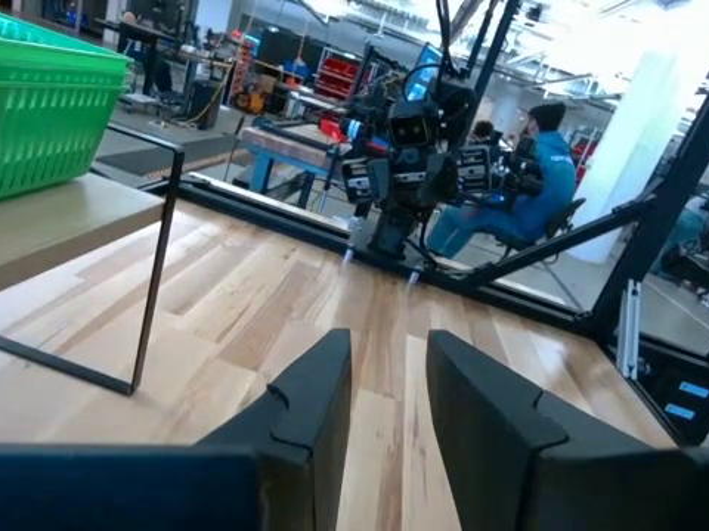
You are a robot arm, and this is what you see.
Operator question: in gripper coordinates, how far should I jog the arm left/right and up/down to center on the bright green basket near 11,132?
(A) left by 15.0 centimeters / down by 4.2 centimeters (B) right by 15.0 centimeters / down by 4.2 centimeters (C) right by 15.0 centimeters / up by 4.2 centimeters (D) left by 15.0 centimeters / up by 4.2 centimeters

D

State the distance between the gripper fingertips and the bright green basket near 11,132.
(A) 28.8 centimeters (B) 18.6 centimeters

B

